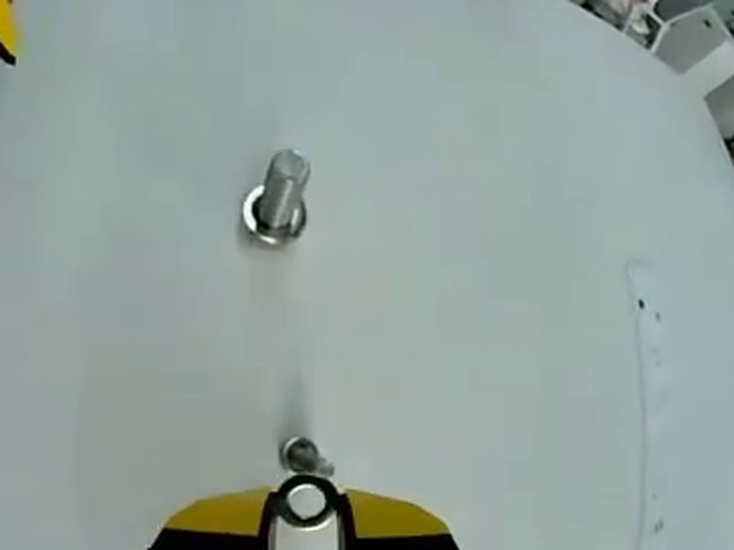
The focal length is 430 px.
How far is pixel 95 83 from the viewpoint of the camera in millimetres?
227

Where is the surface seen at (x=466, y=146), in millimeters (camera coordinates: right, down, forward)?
(78, -97, 310)

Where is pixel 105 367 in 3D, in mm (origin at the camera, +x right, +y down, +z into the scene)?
(-131, 46, 185)

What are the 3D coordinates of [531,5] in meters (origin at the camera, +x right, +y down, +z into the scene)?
(0.229, -0.349, 0.448)

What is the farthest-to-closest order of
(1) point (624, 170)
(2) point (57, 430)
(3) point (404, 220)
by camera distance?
(1) point (624, 170) > (3) point (404, 220) > (2) point (57, 430)

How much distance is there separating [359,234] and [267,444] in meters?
0.13

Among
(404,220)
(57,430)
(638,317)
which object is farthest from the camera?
(638,317)

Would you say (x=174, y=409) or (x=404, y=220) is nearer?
(x=174, y=409)

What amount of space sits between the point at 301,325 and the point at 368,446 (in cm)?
7.6

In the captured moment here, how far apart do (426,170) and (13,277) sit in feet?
0.89

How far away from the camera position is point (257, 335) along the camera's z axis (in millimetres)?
217

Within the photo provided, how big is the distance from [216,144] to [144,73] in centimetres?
8.2

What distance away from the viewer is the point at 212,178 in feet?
0.77

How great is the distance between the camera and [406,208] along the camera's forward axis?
27.3cm

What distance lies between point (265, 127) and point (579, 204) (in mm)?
267

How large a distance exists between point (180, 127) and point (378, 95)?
0.467 ft

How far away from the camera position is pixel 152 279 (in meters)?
0.21

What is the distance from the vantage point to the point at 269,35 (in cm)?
28.4

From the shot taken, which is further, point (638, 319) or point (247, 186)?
point (638, 319)

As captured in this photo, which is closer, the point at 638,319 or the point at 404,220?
the point at 404,220

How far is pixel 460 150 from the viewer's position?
30.7cm

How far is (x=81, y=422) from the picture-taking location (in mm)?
172

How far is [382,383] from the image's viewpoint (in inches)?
9.18
